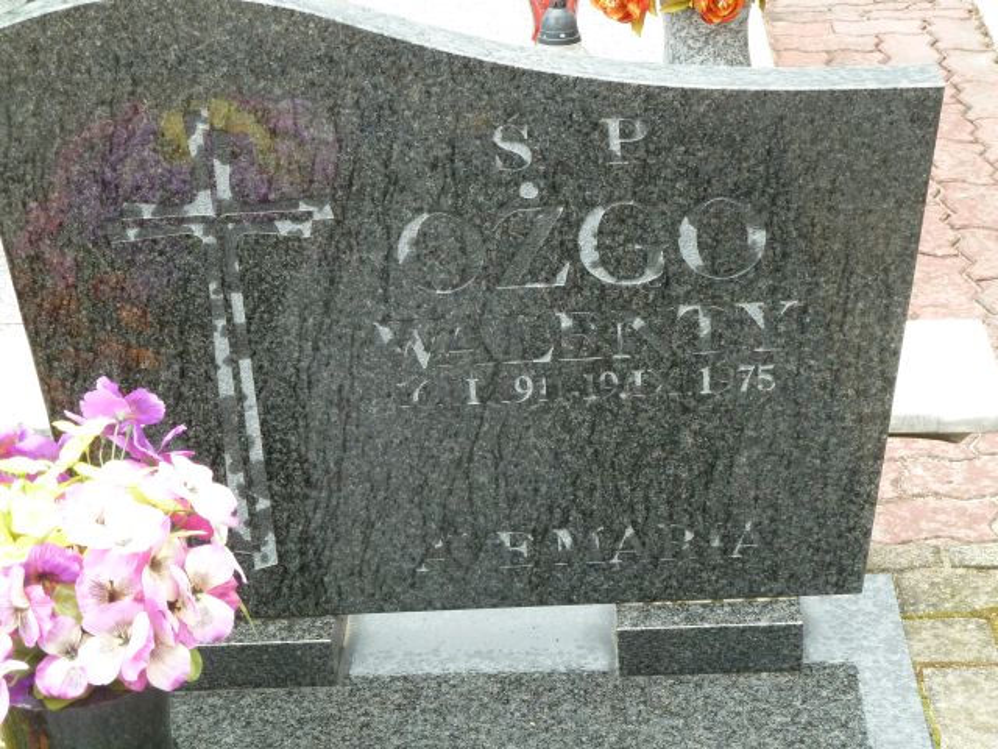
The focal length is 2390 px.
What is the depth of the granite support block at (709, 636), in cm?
268.6
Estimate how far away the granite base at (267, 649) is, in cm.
271.1
